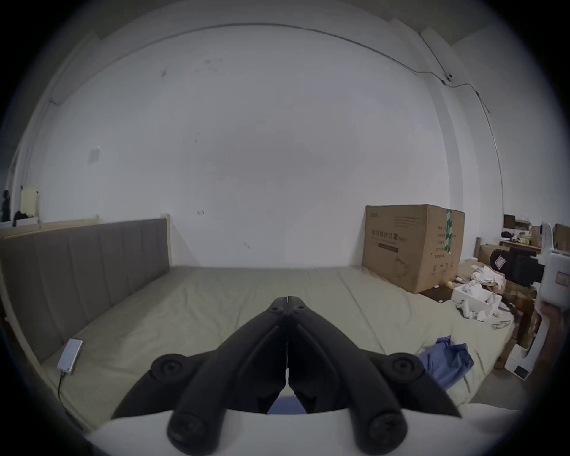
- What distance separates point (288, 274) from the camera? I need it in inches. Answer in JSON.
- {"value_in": 42.0}
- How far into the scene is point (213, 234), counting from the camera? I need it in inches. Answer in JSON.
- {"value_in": 43.8}
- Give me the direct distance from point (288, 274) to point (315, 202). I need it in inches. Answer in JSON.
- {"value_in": 21.4}
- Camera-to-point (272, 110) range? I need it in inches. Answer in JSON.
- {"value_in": 42.7}
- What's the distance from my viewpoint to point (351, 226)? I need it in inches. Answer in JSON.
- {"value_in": 49.6}
